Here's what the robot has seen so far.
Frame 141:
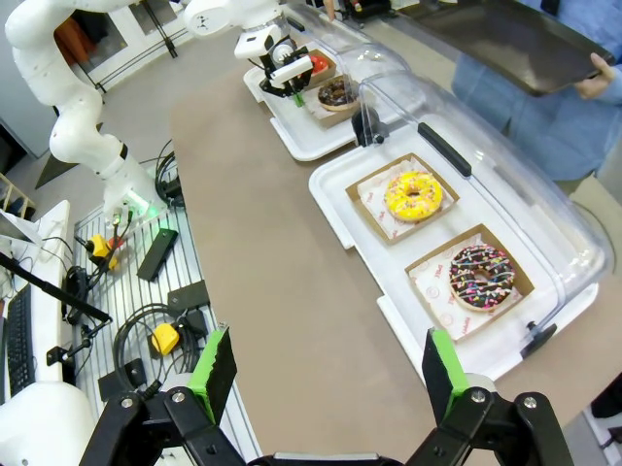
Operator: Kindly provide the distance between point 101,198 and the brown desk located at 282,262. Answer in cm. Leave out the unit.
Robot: 238.1
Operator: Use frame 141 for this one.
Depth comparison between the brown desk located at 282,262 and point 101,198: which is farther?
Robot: point 101,198
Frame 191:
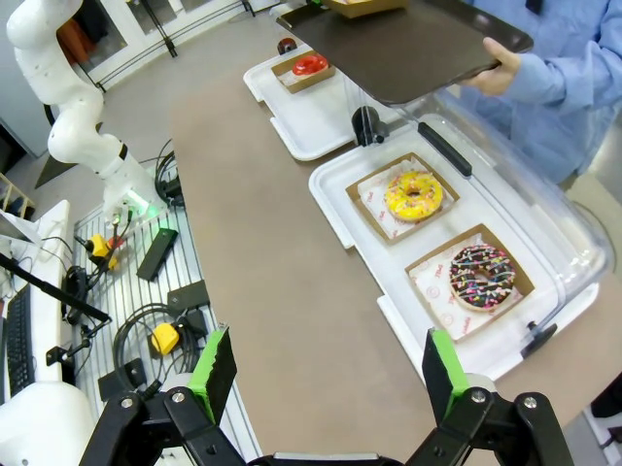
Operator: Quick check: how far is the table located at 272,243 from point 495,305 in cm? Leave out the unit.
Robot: 37.4
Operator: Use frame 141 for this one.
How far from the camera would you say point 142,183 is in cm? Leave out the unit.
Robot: 92.9
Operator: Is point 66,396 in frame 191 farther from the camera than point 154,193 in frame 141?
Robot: No
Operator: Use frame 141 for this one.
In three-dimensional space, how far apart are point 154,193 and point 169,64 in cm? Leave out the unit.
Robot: 316.3
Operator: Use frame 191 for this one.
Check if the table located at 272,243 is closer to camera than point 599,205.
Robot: Yes
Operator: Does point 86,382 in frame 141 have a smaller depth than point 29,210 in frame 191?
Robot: Yes
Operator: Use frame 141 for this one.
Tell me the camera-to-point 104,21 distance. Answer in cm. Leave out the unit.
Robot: 300.4
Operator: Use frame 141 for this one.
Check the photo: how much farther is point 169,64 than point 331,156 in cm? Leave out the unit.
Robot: 263.4
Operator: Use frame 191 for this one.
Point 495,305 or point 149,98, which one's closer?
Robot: point 495,305
